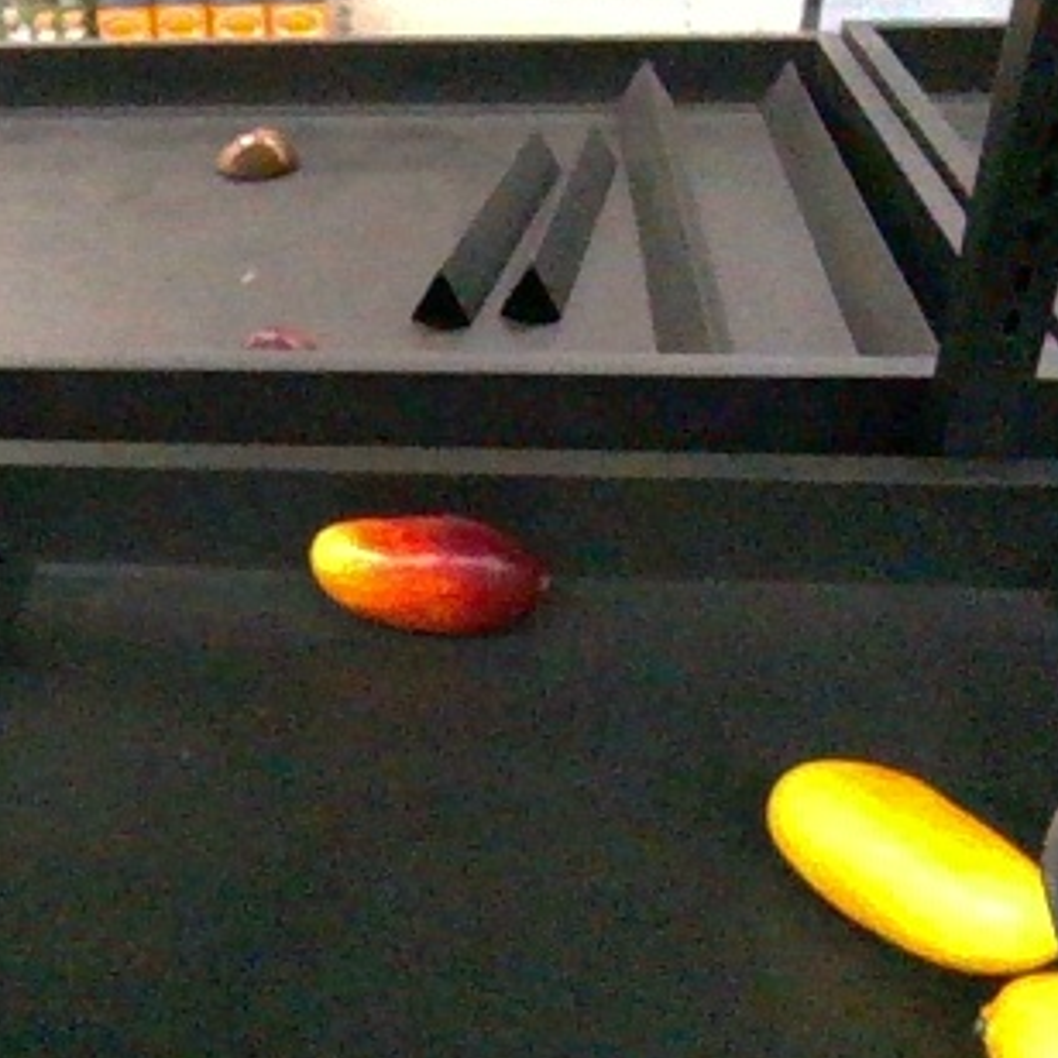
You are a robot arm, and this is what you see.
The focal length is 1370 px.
the mango at (427, 571) length (cm) ... 13.2
the small yellow fruit at (915, 870)-the mango at (427, 571) closer to camera ... small yellow fruit
the mango at (427, 571) width (real) (cm) ... 6.4
Euclidean the mango at (427, 571)–the small yellow fruit at (915, 870) (cm) ... 29.8
